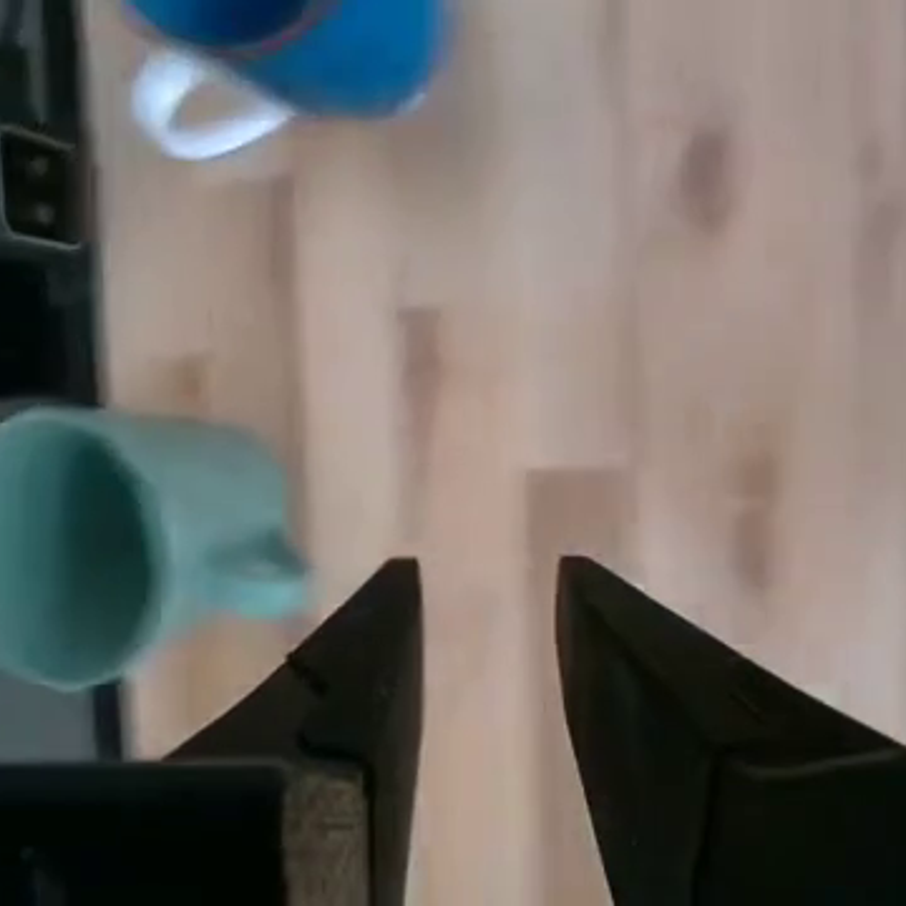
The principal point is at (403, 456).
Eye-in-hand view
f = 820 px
With the camera at the origin and axes x right, y down, z forward, what are the coordinates of the green mug in cm?
[-12.1, 2.9, 32.5]
Please state where the handle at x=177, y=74 is relative to the camera as three numbers (x, y, z) in cm, using axes x right, y down, z forward.
[-7.3, -11.6, 24.5]
